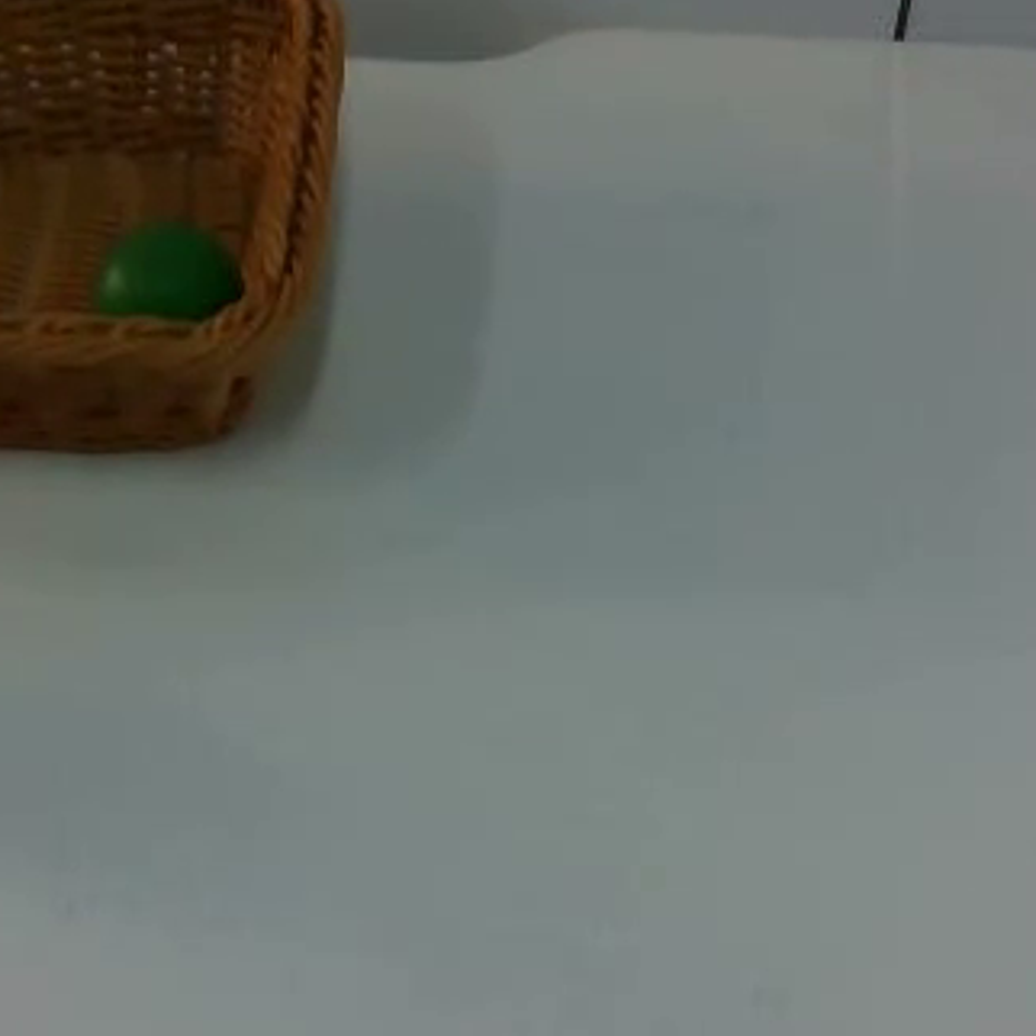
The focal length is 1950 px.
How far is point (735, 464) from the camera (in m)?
0.582
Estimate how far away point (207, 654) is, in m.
0.539
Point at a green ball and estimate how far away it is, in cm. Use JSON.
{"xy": [168, 268], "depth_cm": 56.9}
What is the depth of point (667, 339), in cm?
62.2
